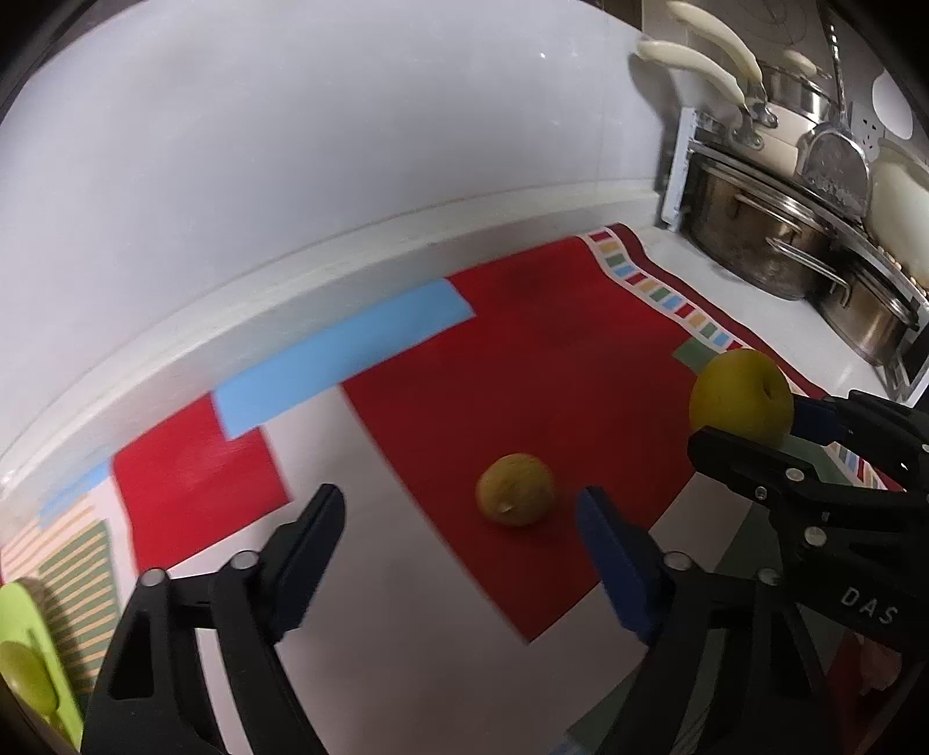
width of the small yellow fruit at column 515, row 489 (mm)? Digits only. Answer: 31
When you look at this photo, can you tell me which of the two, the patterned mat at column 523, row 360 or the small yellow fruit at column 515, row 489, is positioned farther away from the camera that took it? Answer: patterned mat
